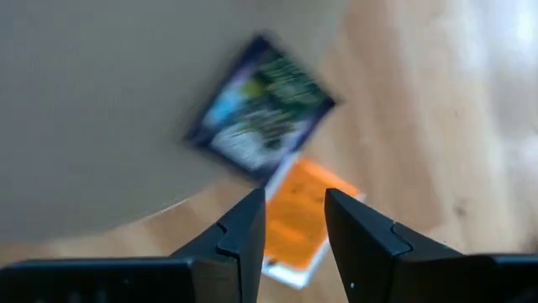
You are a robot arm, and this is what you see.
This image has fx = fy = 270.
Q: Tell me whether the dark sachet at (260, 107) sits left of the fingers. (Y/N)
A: Y
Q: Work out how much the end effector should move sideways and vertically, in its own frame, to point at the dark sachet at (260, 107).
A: 0.019 meters left, 0.024 meters up
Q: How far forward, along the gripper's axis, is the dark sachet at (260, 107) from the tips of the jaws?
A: roughly 0.064 meters
